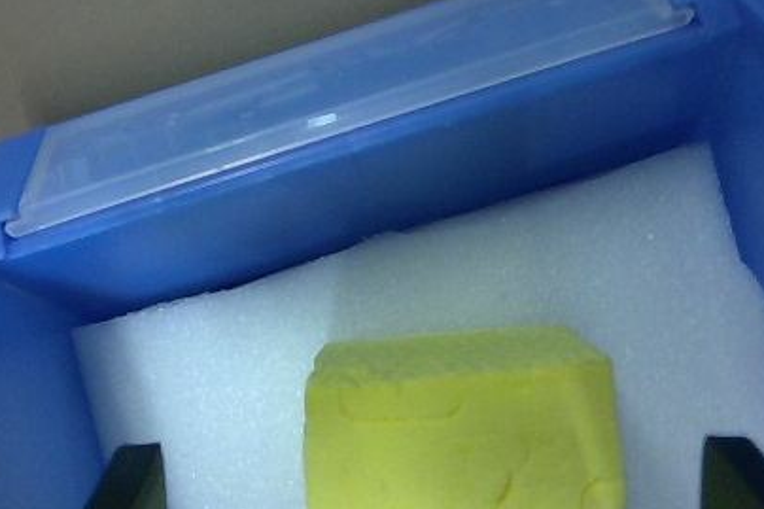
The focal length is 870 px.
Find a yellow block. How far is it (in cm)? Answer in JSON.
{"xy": [466, 472], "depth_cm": 15.9}
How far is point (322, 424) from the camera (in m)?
0.161
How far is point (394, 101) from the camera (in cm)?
19.2
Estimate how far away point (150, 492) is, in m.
0.131
